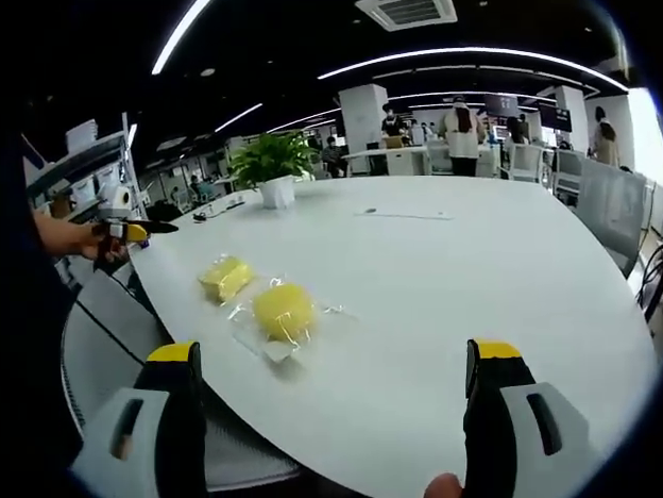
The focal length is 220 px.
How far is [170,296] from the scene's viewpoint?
409 millimetres

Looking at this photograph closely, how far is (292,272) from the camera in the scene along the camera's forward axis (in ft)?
1.403

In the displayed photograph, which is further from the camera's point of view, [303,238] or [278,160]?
[278,160]

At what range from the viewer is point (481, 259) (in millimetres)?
346

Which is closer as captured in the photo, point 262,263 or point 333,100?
point 262,263

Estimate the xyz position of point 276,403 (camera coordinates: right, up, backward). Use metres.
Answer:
(-0.055, -0.155, -0.180)

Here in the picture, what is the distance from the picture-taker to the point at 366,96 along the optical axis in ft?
14.428

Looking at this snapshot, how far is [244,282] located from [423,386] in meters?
0.357

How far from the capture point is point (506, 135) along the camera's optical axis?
6.794 feet

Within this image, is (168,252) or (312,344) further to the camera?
(168,252)

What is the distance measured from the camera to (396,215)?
63.9cm

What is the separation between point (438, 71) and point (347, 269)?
5559 millimetres

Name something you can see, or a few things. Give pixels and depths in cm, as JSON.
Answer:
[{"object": "rounder block", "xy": [283, 312], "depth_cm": 27.5}, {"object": "flat block", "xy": [226, 278], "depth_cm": 38.2}]

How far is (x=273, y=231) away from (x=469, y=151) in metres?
2.474

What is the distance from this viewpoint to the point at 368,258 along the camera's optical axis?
1.420 ft

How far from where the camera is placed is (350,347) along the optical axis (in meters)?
0.241

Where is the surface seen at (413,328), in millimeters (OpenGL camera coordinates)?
(99, -96, -247)

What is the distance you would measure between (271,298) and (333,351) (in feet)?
0.367
